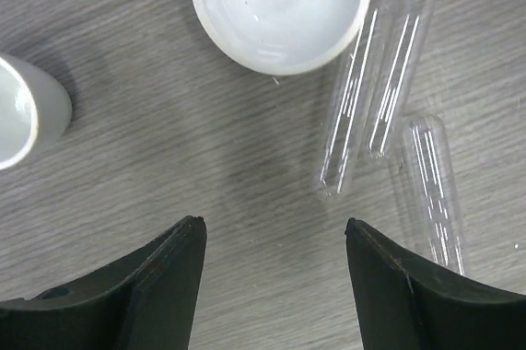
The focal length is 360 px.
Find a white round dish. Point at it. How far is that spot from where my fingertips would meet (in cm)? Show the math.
Where the fingertips would meet: at (274, 227), depth ≈ 14.9 cm
White round dish: at (283, 17), depth ≈ 14.5 cm
Ahead = object depth - fingertip depth = 14.5 - 14.9 = -0.4 cm
Right of the fingertips ≈ 0.4 cm
Down from the fingertips ≈ -8.5 cm
Total distance = √(ahead² + right² + down²) = √((-0.4)² + 0.4² + (-8.5)²) = 8.5 cm
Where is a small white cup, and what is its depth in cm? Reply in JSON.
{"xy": [43, 119], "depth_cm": 13.3}
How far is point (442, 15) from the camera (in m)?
0.15
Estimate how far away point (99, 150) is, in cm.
17.0
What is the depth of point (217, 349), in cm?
19.6
